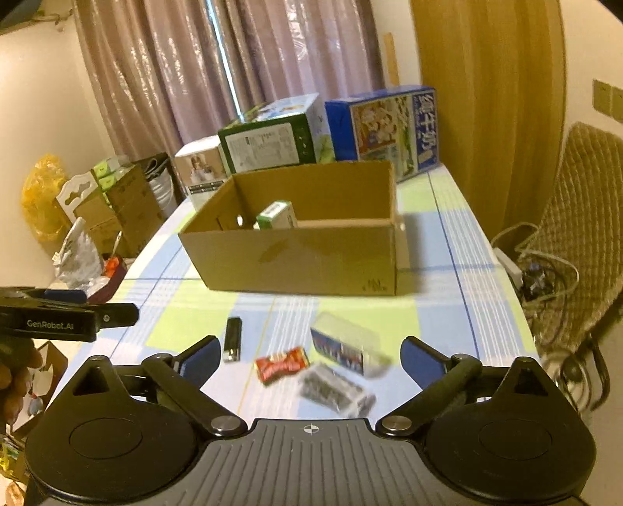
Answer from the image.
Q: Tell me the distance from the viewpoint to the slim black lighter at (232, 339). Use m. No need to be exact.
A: 0.42
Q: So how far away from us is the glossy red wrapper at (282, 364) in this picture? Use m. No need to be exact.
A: 0.36
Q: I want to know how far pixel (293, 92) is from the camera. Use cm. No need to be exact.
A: 139
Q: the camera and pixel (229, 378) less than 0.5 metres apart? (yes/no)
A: yes
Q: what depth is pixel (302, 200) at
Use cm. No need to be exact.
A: 60
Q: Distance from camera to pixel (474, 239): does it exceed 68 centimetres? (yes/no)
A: no
